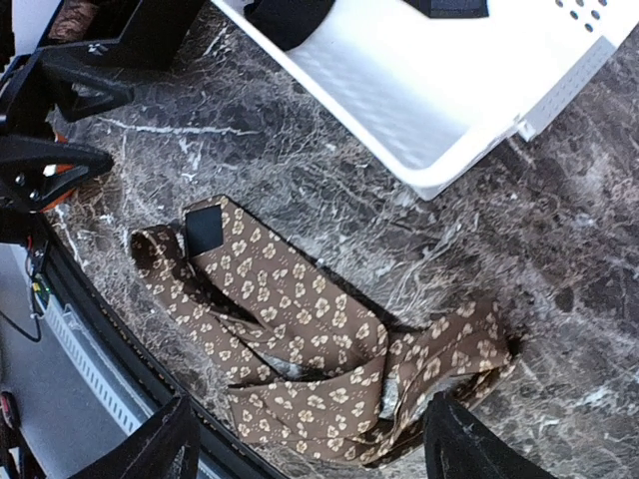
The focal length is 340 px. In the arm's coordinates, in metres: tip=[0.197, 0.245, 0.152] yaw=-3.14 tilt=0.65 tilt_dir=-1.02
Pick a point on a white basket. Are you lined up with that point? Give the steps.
White basket: at (431, 92)
Where the gripper would land if lowered vertically: (387, 336)
Gap right in the image ~ 0.039 m
Gap up in the image ~ 0.172 m
Image right, in the arm's axes = (cos(yaw), sin(yaw)) = (cos(-3.14), sin(-3.14)) = (-1.000, -0.002)
Image up, in the arm's axes = (-sin(yaw), cos(yaw)) = (0.002, -1.000)
Move = gap right * image right + gap up * image up = 0.039 * (-1.000, -0.002) + 0.172 * (0.002, -1.000) = (-0.039, -0.172) m
New position = tip + move = (0.197, 0.245) + (-0.039, -0.172) = (0.158, 0.073) m
Distance to move = sqrt((-0.039)**2 + (-0.172)**2) = 0.176 m
Lined up (within 0.02 m)? 0.176 >= 0.02, so no
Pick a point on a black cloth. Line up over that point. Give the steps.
Black cloth: at (287, 20)
Where the gripper would land if lowered vertically: (387, 336)
Gap right in the image ~ -0.068 m
Gap up in the image ~ 0.253 m
Image right, in the arm's axes = (cos(yaw), sin(yaw)) = (cos(-3.14), sin(-3.14)) = (-1.000, -0.002)
Image up, in the arm's axes = (-sin(yaw), cos(yaw)) = (0.002, -1.000)
Move = gap right * image right + gap up * image up = -0.068 * (-1.000, -0.002) + 0.253 * (0.002, -1.000) = (0.069, -0.253) m
New position = tip + move = (0.197, 0.245) + (0.069, -0.253) = (0.266, -0.008) m
Distance to move = sqrt(0.069**2 + (-0.253)**2) = 0.262 m
Already lined up (within 0.02 m)? 0.262 >= 0.02, so no
